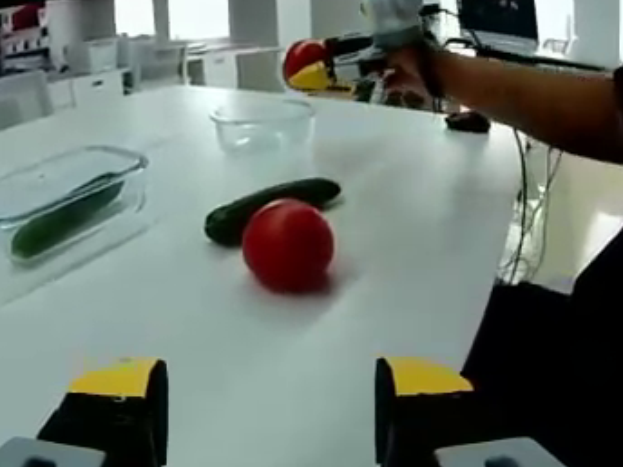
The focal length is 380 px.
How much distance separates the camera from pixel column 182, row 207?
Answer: 413 mm.
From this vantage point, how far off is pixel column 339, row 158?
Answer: 551 mm.
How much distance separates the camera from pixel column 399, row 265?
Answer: 323 mm.
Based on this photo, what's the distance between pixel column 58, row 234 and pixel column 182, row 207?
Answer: 146 mm.
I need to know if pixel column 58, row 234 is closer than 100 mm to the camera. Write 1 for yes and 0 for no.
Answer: 0
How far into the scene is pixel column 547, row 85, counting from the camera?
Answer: 360 mm.
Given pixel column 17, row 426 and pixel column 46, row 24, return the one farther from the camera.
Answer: Pixel column 46, row 24.
